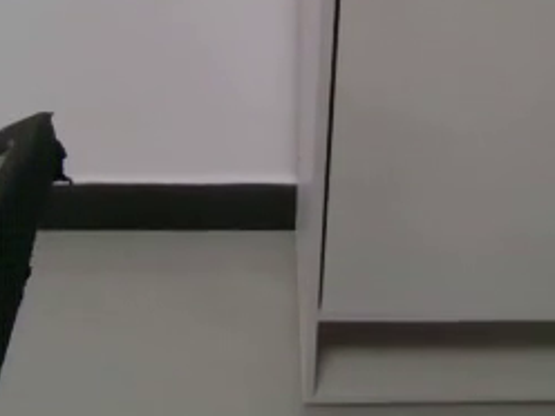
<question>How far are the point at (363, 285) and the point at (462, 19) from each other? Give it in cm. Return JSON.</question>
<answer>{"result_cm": 21.7}</answer>
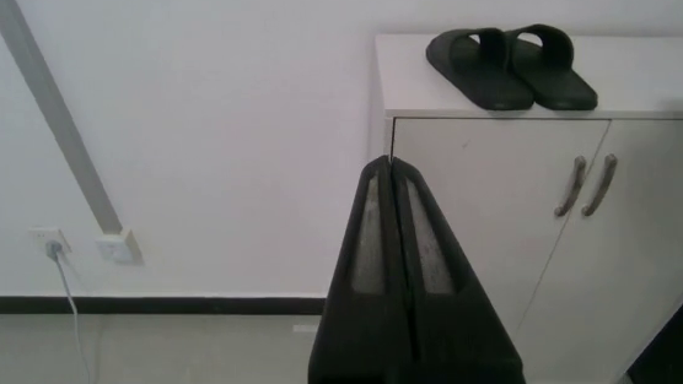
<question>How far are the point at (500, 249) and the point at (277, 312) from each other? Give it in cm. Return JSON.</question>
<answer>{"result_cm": 60.8}</answer>
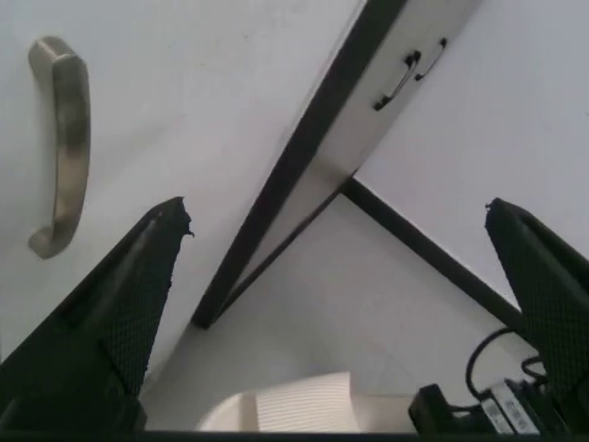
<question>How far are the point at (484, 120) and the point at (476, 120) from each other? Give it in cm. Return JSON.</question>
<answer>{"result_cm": 2.2}</answer>
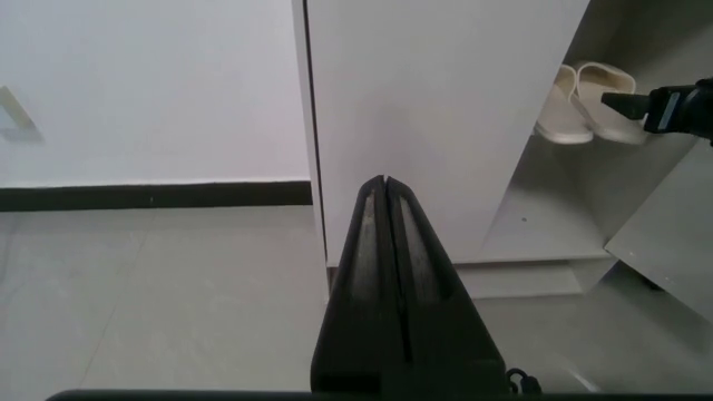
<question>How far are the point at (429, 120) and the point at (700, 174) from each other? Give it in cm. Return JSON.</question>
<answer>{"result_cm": 31.6}</answer>
